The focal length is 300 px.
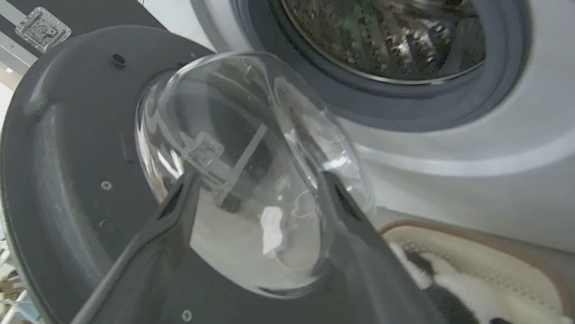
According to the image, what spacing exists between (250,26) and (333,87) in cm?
15.6

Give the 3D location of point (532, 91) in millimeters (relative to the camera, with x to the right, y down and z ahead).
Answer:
(235, -68, 306)

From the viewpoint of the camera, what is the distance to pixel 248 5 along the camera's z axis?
40.5cm

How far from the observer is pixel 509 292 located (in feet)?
1.35

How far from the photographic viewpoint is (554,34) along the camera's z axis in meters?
0.25

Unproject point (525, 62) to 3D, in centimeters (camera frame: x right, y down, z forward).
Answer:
(21.4, -8.9, 28.5)

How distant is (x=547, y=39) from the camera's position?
0.26 metres

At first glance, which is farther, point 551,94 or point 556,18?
point 551,94

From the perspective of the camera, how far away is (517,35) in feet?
0.87

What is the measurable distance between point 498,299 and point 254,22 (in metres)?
0.50

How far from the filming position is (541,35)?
0.841 ft

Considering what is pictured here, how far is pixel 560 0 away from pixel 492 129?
0.467ft

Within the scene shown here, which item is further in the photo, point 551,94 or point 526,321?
point 526,321

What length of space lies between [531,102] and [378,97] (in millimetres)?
179

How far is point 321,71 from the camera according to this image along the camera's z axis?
47.2 centimetres

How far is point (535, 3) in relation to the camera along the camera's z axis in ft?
0.78
